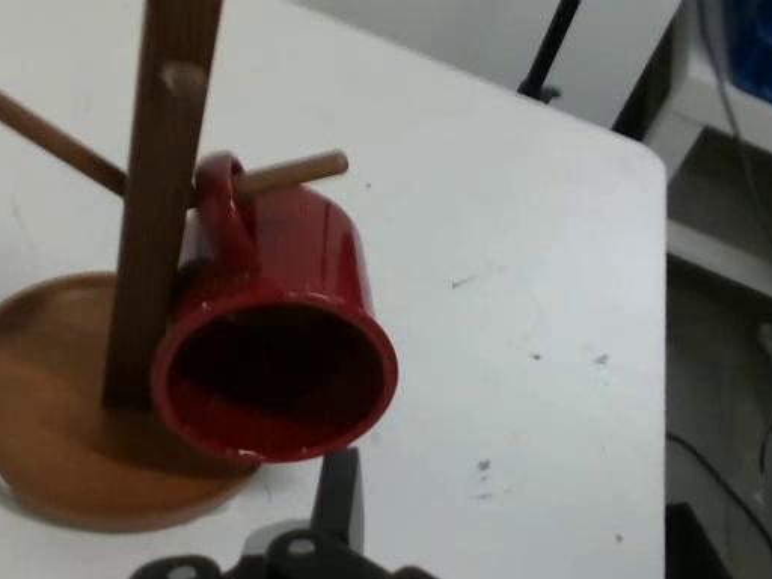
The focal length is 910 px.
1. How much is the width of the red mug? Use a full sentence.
The estimated width of the red mug is 88mm.
